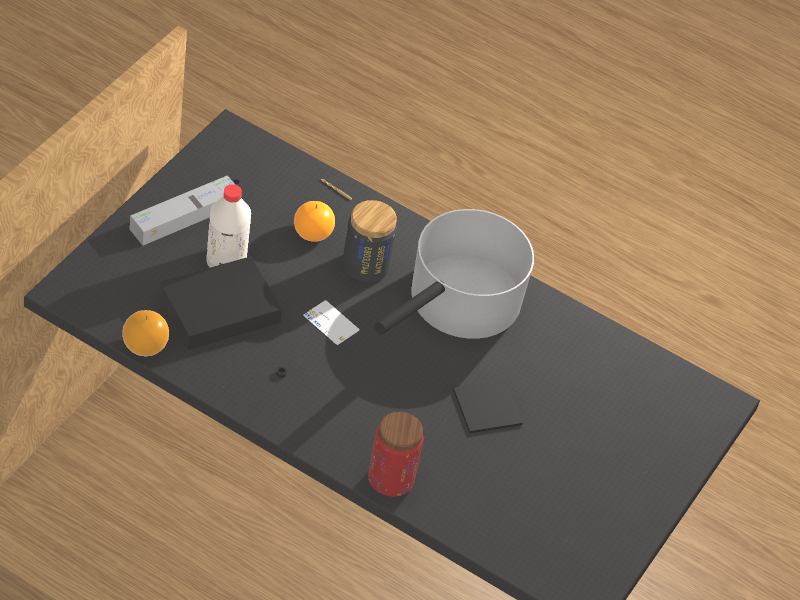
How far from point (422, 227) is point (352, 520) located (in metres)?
0.70

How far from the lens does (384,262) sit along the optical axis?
3722 millimetres

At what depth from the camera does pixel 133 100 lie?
3.88 m

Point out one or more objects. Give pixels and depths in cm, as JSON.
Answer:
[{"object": "box", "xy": [177, 212], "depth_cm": 375.6}, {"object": "card", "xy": [331, 322], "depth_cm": 368.2}]

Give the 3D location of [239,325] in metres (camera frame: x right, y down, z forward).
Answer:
(-0.269, 0.043, 3.619)

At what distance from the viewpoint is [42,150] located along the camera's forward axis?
3690mm

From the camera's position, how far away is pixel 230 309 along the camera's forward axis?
362.6 cm

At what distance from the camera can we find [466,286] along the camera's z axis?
148.44 inches

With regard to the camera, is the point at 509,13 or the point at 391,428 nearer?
the point at 391,428

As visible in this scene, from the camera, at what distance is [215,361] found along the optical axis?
11.797ft

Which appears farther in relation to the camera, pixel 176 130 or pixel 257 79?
pixel 257 79

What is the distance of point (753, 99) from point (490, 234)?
1643 millimetres

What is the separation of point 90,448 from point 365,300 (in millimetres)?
845

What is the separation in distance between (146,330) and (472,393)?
552 mm

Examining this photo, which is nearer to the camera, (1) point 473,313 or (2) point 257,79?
(1) point 473,313

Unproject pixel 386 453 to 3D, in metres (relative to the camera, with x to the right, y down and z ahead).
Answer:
(-0.021, 0.240, 3.375)

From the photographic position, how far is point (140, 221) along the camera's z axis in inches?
146.92

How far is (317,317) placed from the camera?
368.6cm
